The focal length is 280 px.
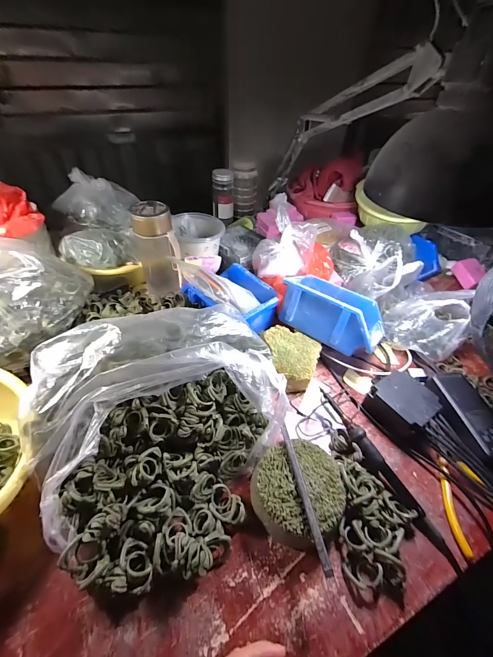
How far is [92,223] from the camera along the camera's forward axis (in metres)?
0.58

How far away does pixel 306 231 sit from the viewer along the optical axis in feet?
1.78

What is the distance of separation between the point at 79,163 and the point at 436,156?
1.23 m

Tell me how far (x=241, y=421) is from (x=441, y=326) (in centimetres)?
38.7

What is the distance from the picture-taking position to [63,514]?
28.5 centimetres

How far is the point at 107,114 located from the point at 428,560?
1440 mm

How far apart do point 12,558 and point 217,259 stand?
0.52 meters

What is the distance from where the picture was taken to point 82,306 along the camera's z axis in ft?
1.52

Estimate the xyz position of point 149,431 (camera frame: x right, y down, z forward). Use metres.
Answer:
(-0.118, 0.126, 0.339)

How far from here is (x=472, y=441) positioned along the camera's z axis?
0.37m

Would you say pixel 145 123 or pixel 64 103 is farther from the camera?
pixel 145 123

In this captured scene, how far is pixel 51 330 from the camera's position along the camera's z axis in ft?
1.39

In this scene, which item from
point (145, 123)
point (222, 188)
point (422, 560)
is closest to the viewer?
point (422, 560)

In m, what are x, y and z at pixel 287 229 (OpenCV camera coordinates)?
(0.082, -0.198, 0.555)

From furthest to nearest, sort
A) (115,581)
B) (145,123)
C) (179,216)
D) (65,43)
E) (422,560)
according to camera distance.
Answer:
(145,123) > (65,43) > (179,216) > (422,560) > (115,581)

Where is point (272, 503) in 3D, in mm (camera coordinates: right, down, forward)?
(29, 193, 306)

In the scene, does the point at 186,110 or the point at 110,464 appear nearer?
the point at 110,464

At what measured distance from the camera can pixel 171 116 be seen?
107.5cm

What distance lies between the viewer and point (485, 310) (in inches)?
12.45

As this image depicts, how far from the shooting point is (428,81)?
284 millimetres

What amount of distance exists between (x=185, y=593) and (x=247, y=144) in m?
1.49

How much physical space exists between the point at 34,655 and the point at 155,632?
4.14 inches

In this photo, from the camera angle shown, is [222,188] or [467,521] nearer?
[467,521]
